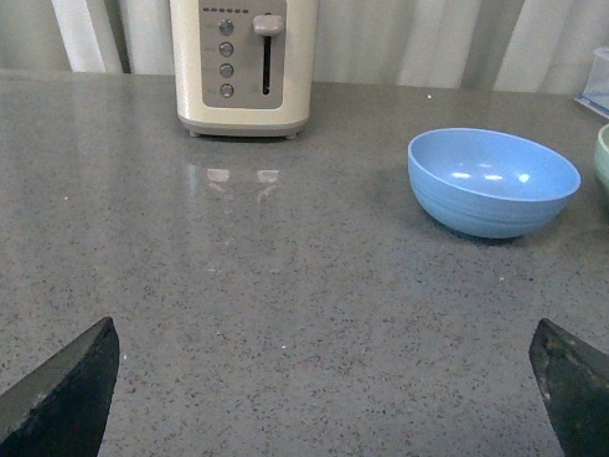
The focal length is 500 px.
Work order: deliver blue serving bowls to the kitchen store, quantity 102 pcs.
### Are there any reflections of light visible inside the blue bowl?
Yes, bright highlights show on the inside of the blue bowl.

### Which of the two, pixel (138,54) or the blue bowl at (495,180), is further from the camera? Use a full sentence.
Between pixel (138,54) and the blue bowl at (495,180), the object deeper in the scene is pixel (138,54).

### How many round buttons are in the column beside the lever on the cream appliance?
Four

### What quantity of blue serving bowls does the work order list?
102 pcs

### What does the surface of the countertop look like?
It is grey and covered in fine speckles.

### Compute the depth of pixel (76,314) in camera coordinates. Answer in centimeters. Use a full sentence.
The camera sees pixel (76,314) at a depth of 31 centimeters.

